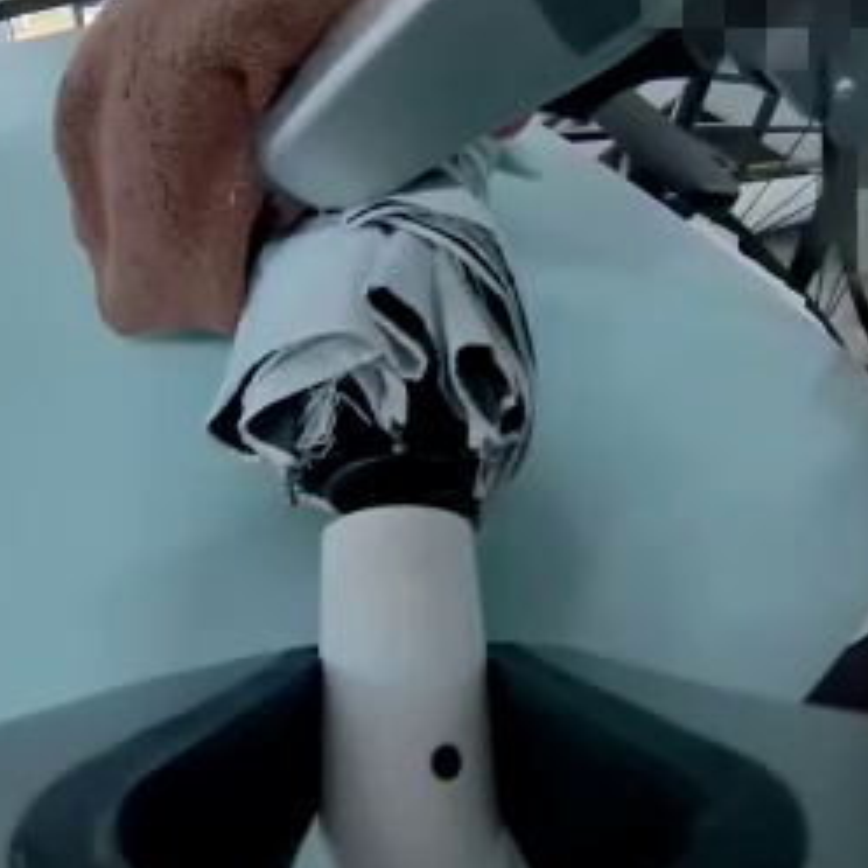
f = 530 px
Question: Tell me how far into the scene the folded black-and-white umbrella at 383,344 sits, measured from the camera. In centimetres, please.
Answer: 9.8 cm

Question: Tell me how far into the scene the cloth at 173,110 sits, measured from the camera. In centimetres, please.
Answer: 9.1 cm

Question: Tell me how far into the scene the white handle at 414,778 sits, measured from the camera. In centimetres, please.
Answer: 7.7 cm

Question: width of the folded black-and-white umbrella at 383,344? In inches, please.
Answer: 2.3 in

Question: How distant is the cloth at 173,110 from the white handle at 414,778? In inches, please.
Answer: 5.1 in

